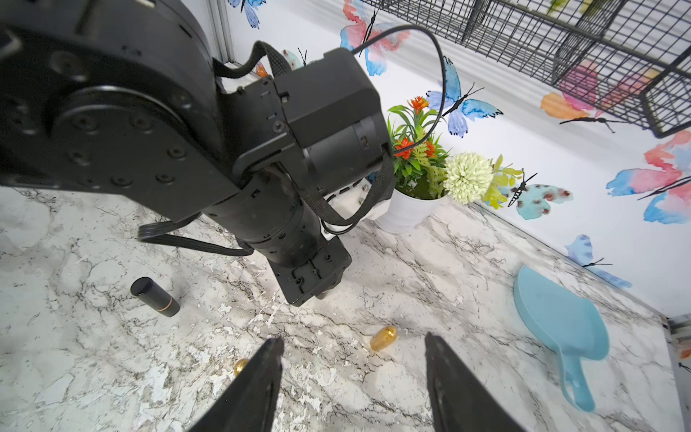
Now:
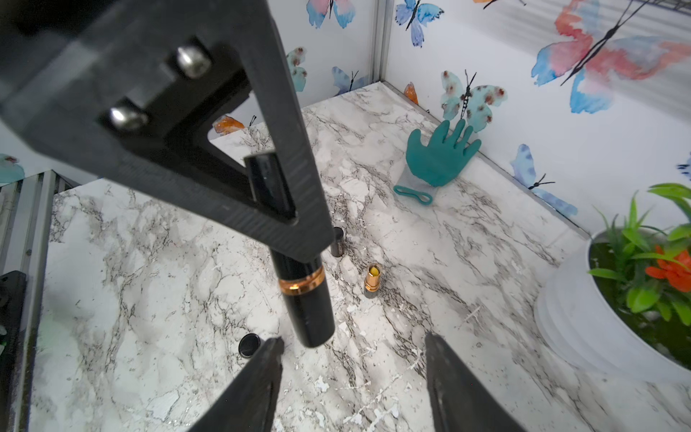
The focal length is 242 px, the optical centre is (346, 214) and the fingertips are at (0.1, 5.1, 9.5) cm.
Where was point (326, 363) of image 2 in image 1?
[225, 293]
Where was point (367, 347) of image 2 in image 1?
[258, 270]
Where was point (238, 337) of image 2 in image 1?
[130, 306]
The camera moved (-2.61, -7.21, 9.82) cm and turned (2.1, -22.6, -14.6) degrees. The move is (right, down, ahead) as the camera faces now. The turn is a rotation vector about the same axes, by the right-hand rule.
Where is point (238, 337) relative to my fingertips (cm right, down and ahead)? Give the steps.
Match in image 1: (130, 306)
Lens distortion: small
Without the rotation = (130, 306) rotated by (-2.1, 22.6, 14.6) degrees = (248, 260)
Disparity in y = 260 - 337 = -77 px
Pixels from centre = 260 - 214 = 46 px
Depth = (focal length * move down - pixels from centre * move ahead) / disparity = (242 * (-7.21) - 46 * 9.82) / (-77) = (-1744.82 - 451.72) / (-77) = -2196.54 / (-77) = 28.5 cm
Right of the camera ≈ -12.8 cm
Down from the camera ≈ 13.5 cm
From the fingertips = (right, down, depth) - fingertips = (-12.8, 13.5, 28.5) - (0.1, 5.1, 9.5) = (-12.9, 8.4, 19.0) cm
Would the fingertips close on that exact spot? no
